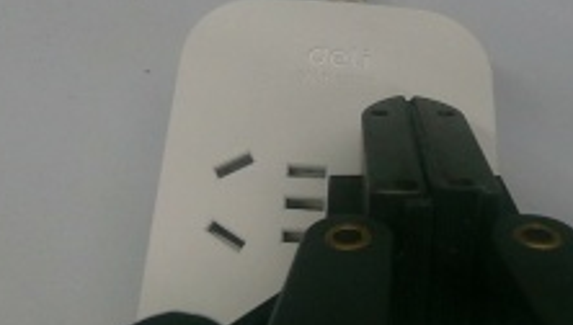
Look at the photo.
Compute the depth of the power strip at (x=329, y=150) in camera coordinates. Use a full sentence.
The power strip at (x=329, y=150) has a depth from the camera of 9.4 cm.
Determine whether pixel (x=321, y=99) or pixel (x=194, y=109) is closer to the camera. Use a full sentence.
Weighing pixel (x=321, y=99) against pixel (x=194, y=109) for camera distance, the nearer is pixel (x=321, y=99).
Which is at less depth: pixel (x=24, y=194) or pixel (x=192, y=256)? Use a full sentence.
Out of pixel (x=24, y=194) and pixel (x=192, y=256), closest to the camera is pixel (x=192, y=256).
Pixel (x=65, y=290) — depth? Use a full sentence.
In this image, the depth of pixel (x=65, y=290) is roughly 13.9 cm.
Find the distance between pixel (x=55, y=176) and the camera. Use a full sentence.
Looking through the camera, pixel (x=55, y=176) is about 14.7 cm away.
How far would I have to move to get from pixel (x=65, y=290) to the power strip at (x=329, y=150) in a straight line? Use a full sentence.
Pixel (x=65, y=290) and the power strip at (x=329, y=150) sit about 7.9 cm from each other.
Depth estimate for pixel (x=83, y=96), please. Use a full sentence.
In camera coordinates, pixel (x=83, y=96) has a depth of 15.3 cm.
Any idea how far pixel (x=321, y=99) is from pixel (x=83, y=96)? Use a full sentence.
From pixel (x=321, y=99) to pixel (x=83, y=96) it is 8.1 cm.
